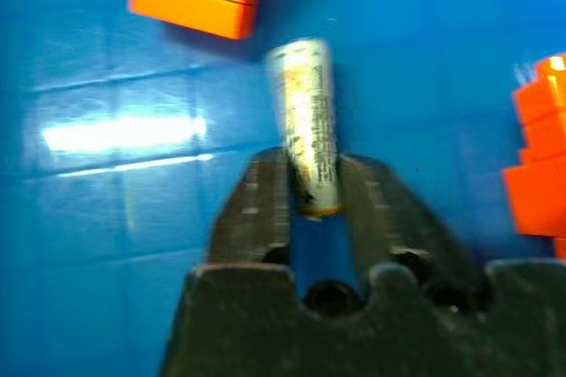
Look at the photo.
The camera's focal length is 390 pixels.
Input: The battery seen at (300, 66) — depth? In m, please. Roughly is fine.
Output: approx. 0.11 m
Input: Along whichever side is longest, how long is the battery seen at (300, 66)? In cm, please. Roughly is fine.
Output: approx. 5 cm
